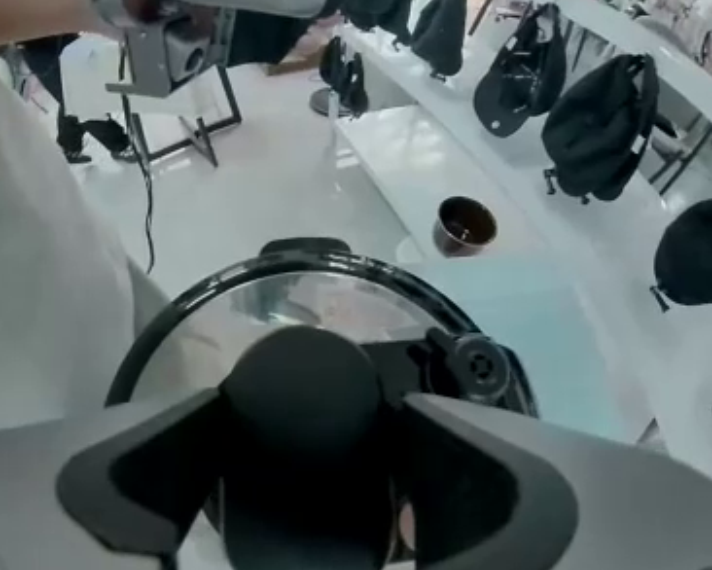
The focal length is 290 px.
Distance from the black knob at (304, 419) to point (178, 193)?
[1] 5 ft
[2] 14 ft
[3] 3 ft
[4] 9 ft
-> [1]
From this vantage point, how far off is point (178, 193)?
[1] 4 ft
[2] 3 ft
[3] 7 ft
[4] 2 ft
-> [1]
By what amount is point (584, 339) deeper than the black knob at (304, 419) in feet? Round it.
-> 1 ft.
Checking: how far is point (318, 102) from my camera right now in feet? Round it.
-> 6 ft.
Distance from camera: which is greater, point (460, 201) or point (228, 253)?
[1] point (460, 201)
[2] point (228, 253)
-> [2]
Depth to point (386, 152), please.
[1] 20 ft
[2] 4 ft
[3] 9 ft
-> [2]
